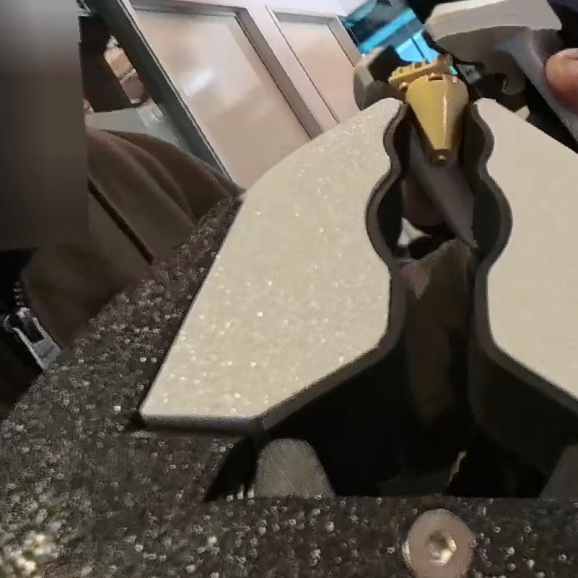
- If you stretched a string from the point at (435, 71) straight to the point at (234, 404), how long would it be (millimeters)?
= 95
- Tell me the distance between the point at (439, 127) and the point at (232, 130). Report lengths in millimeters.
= 3011
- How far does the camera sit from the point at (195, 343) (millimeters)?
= 80
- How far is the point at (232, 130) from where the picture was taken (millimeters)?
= 3018
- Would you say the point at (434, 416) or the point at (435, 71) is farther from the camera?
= point at (434, 416)
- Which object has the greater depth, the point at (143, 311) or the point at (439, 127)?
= point at (439, 127)
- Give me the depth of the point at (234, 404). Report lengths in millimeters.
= 73
